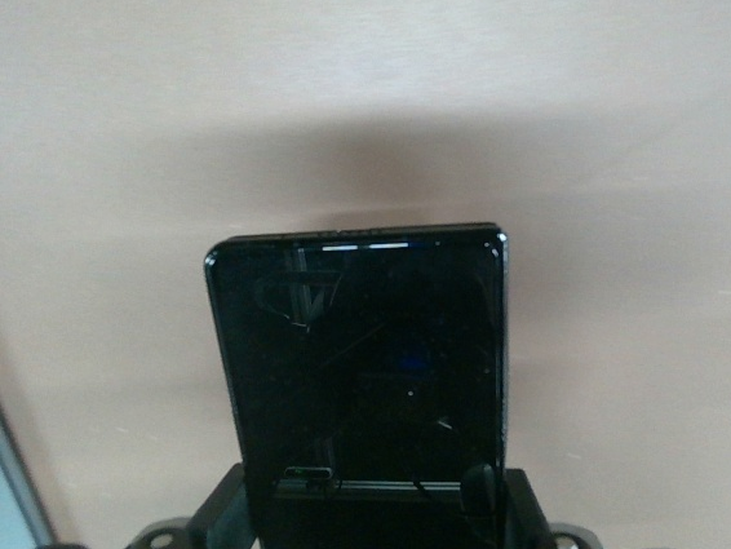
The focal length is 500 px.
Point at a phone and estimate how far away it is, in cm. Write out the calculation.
Position in the image: (363, 337)
Opposite edges: (235, 417), (504, 417)
Span in the image = 504 - 235 = 269 px
True span ≈ 6.7 cm
Depth = focal length * true span / span in the image = 500 * 6.7 / 269 = 12.5 cm
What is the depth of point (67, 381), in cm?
21.3
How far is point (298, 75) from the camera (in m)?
0.168
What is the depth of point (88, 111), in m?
0.173
